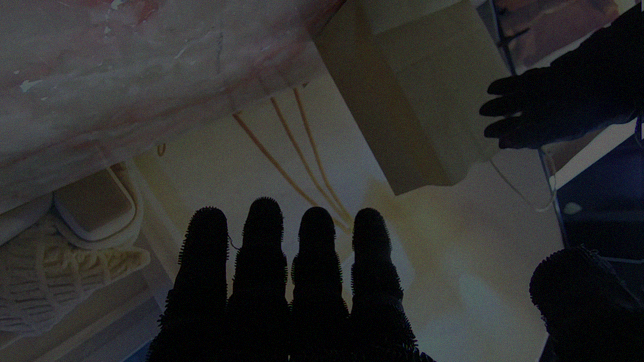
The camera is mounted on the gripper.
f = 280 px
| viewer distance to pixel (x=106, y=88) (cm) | 25.2 |
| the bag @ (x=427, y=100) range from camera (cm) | 35.1 |
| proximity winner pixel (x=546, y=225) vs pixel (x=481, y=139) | pixel (x=481, y=139) |
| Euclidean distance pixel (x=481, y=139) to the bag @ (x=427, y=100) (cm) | 10.5 |
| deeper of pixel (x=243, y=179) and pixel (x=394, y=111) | pixel (x=243, y=179) |
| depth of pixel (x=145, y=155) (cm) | 54.6 |
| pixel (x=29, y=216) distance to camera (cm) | 44.5 |
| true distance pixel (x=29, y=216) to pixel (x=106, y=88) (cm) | 36.8 |
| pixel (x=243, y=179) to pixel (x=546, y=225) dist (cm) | 118.4 |
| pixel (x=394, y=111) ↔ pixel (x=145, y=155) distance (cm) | 48.3 |
